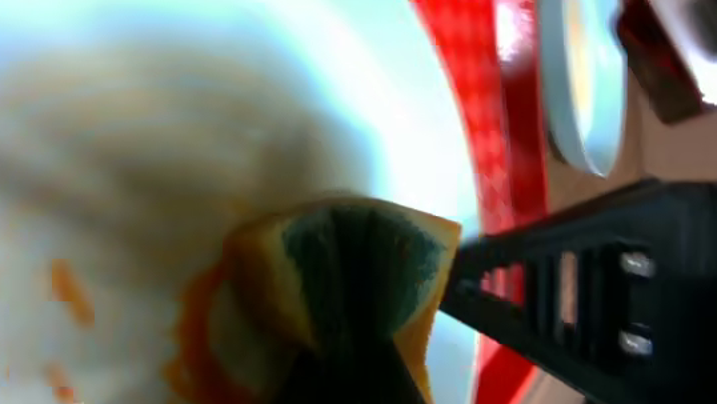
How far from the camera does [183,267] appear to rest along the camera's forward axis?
8.6 cm

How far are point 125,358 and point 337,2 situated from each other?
0.309 feet

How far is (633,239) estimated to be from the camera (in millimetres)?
106

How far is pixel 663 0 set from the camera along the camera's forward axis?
0.375 feet

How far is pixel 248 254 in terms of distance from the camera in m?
0.091

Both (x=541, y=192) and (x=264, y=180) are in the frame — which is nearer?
(x=264, y=180)

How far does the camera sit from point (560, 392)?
1.011ft

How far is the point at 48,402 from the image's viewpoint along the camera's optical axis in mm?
69

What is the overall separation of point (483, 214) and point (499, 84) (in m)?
0.061

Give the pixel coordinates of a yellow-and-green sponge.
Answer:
(351, 260)

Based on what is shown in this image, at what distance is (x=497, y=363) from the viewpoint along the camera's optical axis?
0.203 m

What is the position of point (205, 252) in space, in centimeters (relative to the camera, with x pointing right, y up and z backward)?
(-3.2, -1.1, -9.0)

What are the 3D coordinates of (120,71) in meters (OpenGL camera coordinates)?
(-0.043, 0.024, -0.077)

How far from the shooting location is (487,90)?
0.189 meters

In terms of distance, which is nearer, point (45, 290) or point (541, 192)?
point (45, 290)

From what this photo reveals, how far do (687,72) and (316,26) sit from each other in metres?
0.101

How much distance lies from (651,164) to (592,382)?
2.028 ft

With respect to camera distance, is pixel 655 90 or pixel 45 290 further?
pixel 655 90
